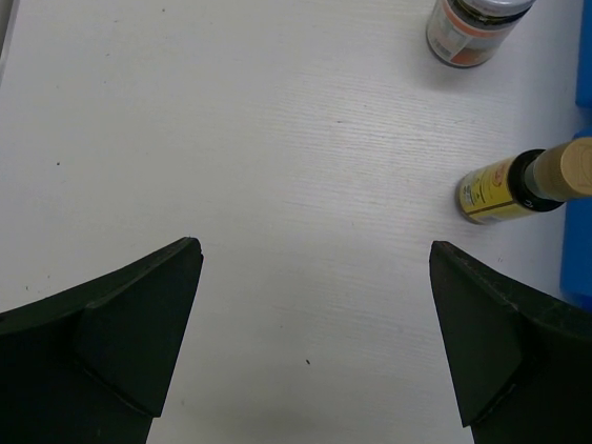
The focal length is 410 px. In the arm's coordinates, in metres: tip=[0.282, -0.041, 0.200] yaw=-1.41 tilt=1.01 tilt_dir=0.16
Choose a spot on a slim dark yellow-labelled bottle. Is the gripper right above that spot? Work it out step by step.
Slim dark yellow-labelled bottle: at (528, 183)
Where the gripper would land: (323, 252)
Offset right in the image ~ 0.113 m
Offset up in the image ~ 0.036 m
Image right, in the arm's axes = (cos(yaw), sin(yaw)) = (cos(-1.41), sin(-1.41)) = (0.160, -0.987)
Image up, in the arm's axes = (-sin(yaw), cos(yaw)) = (0.987, 0.160)
Move = offset right * image right + offset up * image up = 0.113 * (0.160, -0.987) + 0.036 * (0.987, 0.160) = (0.054, -0.106) m
Goal = tip + move = (0.282, -0.041) + (0.054, -0.106) = (0.336, -0.147) m
Distance to move = sqrt(0.054**2 + (-0.106)**2) = 0.119 m
Lined up (within 0.02 m)? 0.119 >= 0.02, so no
